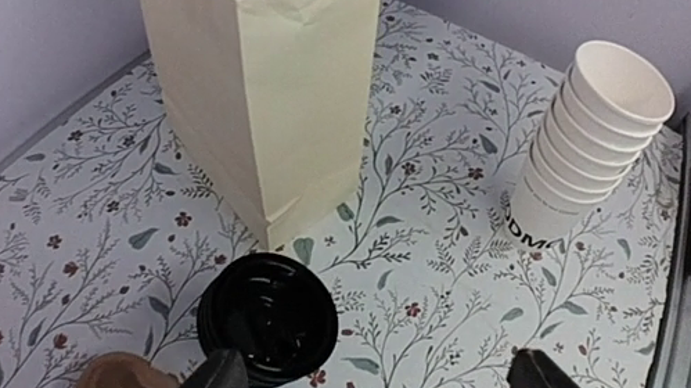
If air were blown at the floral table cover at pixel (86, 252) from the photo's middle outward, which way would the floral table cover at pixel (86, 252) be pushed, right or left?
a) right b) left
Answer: b
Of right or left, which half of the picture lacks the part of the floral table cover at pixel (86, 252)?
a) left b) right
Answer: b
